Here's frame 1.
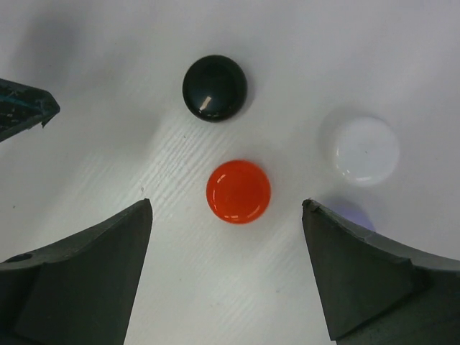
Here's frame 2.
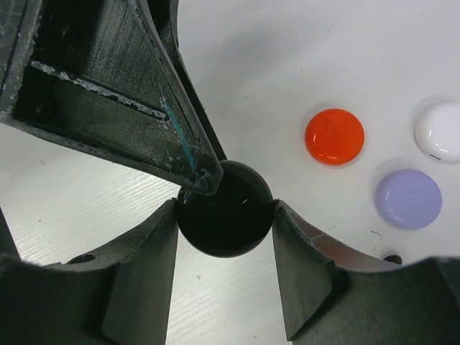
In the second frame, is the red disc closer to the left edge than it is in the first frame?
no
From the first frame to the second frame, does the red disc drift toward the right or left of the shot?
right
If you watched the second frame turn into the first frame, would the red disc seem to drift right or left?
left
